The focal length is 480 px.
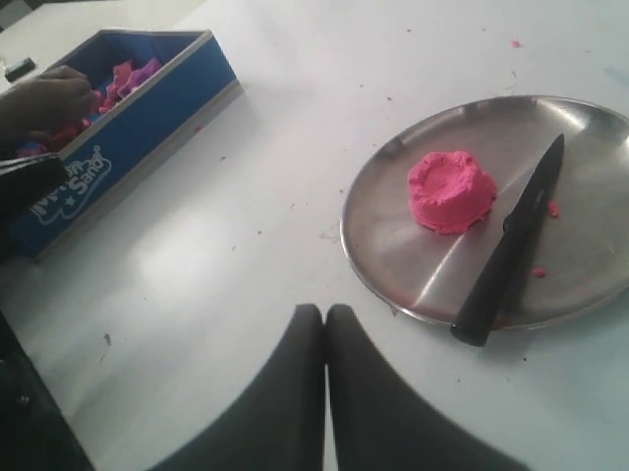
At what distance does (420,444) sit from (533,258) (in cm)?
33.3

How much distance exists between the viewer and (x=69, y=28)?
1387 millimetres

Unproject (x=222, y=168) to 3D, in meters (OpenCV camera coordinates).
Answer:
(-0.115, -0.059, 0.616)

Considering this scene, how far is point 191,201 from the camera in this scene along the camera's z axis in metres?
0.592

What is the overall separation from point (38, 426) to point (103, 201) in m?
0.304

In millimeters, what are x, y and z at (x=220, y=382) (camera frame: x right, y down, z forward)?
(-75, 136, 395)

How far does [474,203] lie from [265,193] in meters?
0.237

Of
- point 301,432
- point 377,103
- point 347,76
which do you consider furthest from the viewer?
point 347,76

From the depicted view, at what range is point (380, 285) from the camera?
382 millimetres

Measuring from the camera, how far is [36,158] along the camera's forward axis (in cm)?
37.6

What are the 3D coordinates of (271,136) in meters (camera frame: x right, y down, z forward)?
(-0.053, -0.100, 0.620)

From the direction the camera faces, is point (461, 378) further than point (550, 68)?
No

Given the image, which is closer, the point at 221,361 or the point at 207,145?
the point at 221,361

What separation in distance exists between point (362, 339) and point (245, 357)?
32.9 centimetres

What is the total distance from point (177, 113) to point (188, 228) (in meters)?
0.211

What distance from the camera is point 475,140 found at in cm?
46.4

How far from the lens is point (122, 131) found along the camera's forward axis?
635 mm

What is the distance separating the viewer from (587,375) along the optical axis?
29.4 centimetres

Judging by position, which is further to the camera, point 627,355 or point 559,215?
point 559,215

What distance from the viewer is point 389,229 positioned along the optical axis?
429 mm

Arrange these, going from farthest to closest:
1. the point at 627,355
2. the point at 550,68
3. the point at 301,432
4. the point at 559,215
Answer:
the point at 550,68 → the point at 559,215 → the point at 627,355 → the point at 301,432

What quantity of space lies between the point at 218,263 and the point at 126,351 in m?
0.118

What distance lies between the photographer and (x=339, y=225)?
1.518 feet
